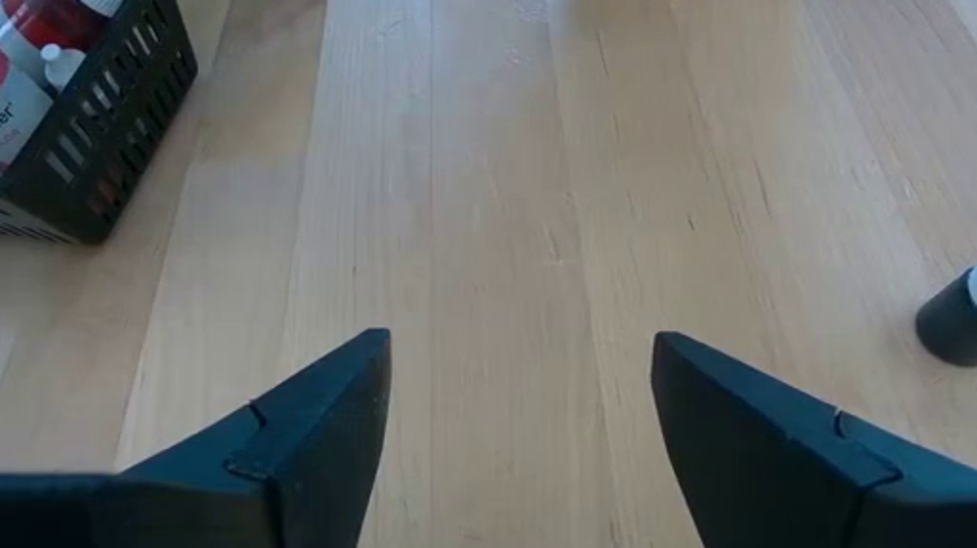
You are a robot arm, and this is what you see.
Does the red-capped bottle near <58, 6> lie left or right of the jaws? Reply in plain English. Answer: Measured against the claw, the red-capped bottle near <58, 6> lies left.
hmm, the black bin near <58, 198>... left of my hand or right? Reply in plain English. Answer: To grasp the black bin near <58, 198>, the jaws have to slide left.
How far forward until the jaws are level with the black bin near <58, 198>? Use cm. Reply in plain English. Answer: Projected onto the approach axis, the distance from the fingertips to the black bin near <58, 198> comes to 8.9 centimetres.
